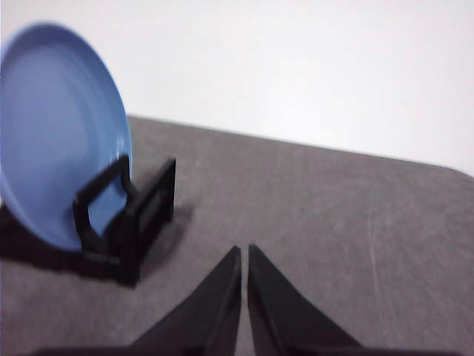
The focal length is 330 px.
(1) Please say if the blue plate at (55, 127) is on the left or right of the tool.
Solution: Left, that's it.
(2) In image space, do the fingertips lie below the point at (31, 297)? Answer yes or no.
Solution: No.
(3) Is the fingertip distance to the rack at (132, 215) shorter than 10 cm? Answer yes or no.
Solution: No
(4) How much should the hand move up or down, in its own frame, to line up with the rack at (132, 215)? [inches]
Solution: The gripper should go 2.2 in down.
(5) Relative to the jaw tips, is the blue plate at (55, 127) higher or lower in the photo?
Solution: In the photo, the blue plate at (55, 127) appears higher than the jaw tips.
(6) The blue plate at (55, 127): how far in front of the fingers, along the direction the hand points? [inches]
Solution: Estimated 8.2 in.
